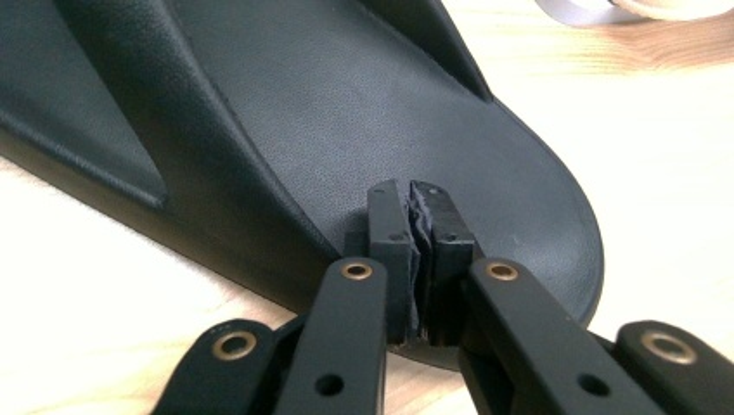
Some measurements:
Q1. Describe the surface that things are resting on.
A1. It is a pale, light-coloured surface with a wood grain.

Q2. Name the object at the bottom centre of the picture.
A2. A black two-fingered gripper

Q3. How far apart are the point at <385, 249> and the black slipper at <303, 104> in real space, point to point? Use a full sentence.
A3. Going straight from the point at <385, 249> to the black slipper at <303, 104> covers 65mm.

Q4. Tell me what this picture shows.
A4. A black gripper is positioned at the rounded end of a black, textured item that looks like a slipper, on a light wood-grain surface.

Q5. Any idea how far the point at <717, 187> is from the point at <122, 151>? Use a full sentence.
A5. Measured in 3D, the distance from the point at <717, 187> to the point at <122, 151> is 257mm.

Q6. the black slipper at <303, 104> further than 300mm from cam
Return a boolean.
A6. false

